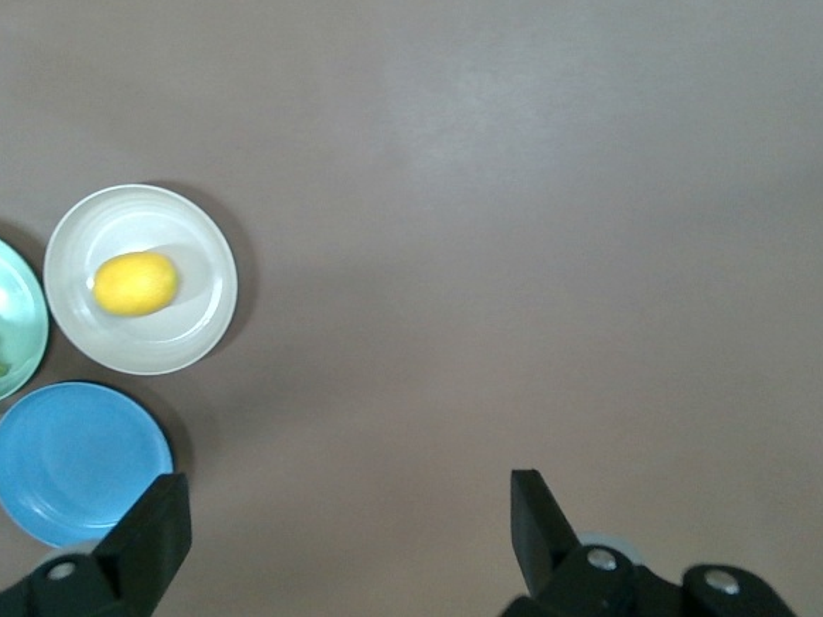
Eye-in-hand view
I need the approach-axis distance from the fingertips to the lemon.
Answer:
14 inches
Determine whether the lemon is positioned to the right of the gripper in the frame. (yes/no)
Answer:
no
